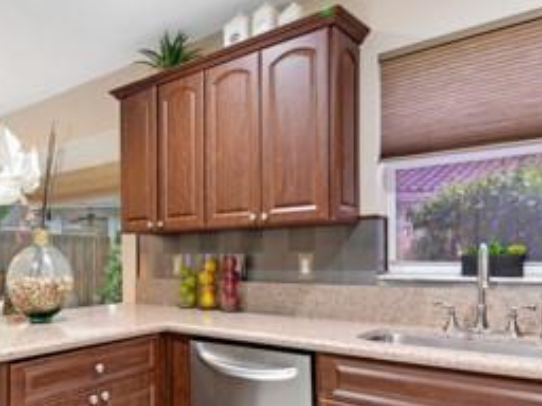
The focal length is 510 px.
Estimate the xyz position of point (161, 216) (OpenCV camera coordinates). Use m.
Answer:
(-0.62, 0.08, 2.69)

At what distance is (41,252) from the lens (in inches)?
77.3

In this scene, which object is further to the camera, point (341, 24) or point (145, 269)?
point (145, 269)

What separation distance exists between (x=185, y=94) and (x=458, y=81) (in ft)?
3.98

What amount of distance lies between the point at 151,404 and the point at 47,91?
112 inches

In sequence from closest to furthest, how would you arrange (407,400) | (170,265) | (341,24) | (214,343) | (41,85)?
(407,400) → (214,343) → (341,24) → (170,265) → (41,85)

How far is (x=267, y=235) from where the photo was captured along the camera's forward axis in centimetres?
272

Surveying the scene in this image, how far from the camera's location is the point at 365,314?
2430mm

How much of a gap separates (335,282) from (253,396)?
31.6 inches

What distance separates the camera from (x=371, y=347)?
1731mm

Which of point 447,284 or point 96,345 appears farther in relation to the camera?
point 447,284

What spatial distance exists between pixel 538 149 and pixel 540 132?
8 centimetres

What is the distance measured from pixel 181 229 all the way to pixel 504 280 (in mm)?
1412

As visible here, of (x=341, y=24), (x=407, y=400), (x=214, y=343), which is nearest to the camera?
(x=407, y=400)

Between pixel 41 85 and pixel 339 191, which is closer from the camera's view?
pixel 339 191

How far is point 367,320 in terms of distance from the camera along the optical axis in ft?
7.95

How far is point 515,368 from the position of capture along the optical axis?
1514 millimetres

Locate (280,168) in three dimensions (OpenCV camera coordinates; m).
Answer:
(0.00, -0.14, 2.38)

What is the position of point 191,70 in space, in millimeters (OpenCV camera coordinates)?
(-444, -660, 2634)

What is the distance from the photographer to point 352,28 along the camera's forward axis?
2.46 metres

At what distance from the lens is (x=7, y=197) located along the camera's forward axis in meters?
1.89

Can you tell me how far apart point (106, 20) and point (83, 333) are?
1.92 meters

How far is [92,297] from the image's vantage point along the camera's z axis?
403 centimetres
